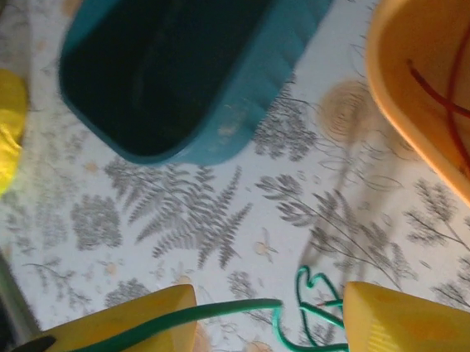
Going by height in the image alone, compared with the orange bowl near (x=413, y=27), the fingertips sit lower.
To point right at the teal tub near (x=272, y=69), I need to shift 0 cm right and 5 cm up.
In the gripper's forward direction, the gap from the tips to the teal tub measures 12 cm.
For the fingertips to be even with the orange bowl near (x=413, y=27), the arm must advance 10 cm.
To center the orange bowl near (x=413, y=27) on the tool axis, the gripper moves 7 cm right and 7 cm up.
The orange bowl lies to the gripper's right.
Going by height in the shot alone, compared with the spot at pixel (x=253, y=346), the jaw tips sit higher.
